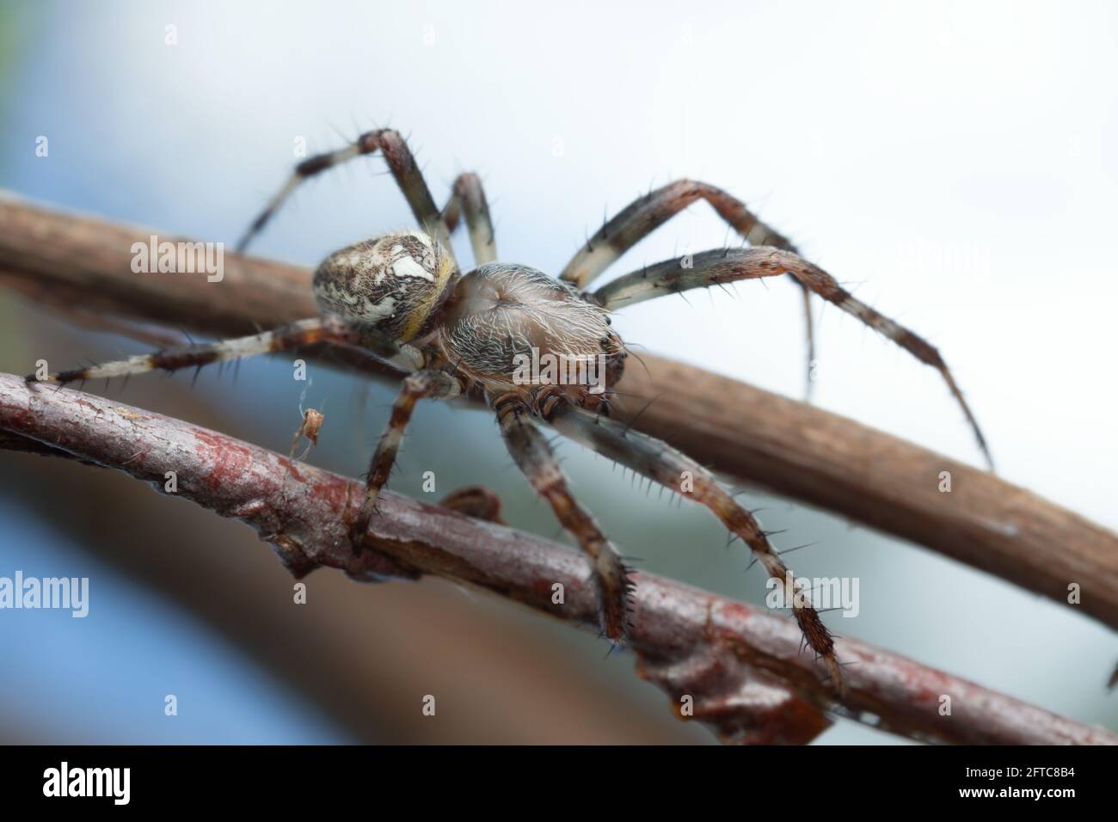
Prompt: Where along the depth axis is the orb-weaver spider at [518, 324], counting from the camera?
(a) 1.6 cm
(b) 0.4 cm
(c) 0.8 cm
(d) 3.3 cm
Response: (d) 3.3 cm

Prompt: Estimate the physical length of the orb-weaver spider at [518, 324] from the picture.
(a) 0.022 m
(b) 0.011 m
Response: (a) 0.022 m

